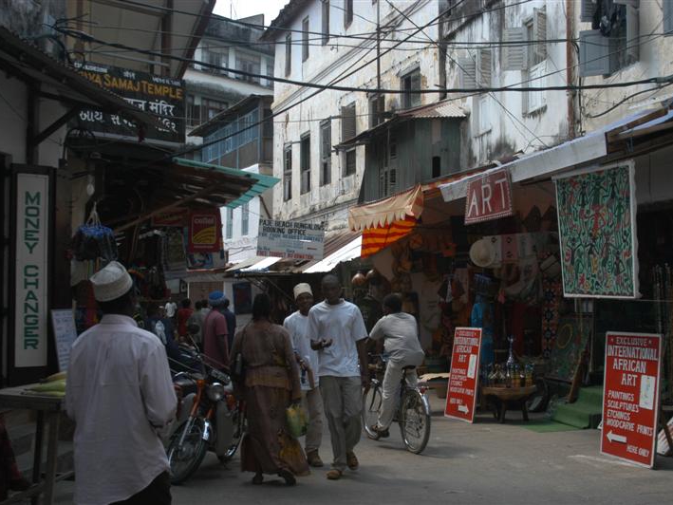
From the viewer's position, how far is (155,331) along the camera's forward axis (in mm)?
10456

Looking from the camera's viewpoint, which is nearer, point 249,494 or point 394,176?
point 249,494

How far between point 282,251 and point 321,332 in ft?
33.8

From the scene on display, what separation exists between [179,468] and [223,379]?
1.00 m

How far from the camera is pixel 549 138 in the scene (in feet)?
47.2

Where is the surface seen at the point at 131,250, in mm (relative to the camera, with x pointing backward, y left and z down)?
(-14392, 3572, -41)

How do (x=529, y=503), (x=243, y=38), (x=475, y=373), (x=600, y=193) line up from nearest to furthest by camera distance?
(x=529, y=503) < (x=600, y=193) < (x=475, y=373) < (x=243, y=38)

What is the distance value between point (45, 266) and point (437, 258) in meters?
8.87

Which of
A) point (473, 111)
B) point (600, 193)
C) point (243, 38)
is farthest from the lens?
point (243, 38)

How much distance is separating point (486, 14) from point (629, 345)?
982 centimetres

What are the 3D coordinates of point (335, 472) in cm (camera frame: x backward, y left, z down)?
(-775, 1, 207)

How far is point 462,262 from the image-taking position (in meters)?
15.1

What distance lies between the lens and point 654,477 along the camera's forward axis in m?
7.59

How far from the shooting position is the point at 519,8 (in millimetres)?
15401

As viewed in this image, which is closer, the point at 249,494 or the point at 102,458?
the point at 102,458

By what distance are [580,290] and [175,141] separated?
6.12 meters

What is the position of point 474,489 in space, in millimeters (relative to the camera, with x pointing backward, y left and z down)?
(-7370, -1234, 2123)

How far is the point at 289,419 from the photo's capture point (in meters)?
7.27

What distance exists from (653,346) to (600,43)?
6.14 m

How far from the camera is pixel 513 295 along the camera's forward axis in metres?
12.7

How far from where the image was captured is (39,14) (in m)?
9.47

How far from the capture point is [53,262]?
8.75 meters

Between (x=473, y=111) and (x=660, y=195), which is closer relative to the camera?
(x=660, y=195)
